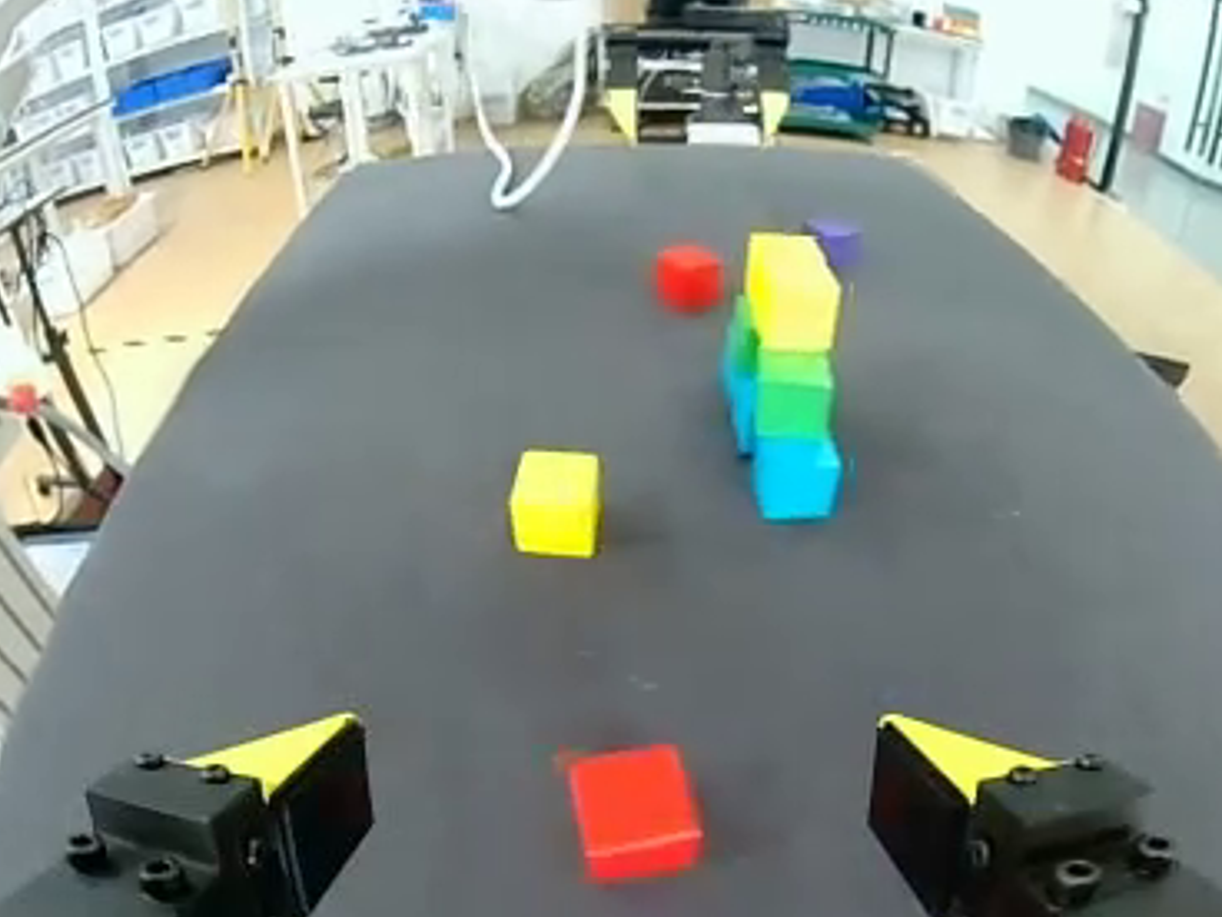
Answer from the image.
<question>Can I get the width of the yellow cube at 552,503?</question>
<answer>The yellow cube at 552,503: about 3 centimeters.</answer>
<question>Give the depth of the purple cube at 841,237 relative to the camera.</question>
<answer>Roughly 48 centimeters from the viewpoint.</answer>
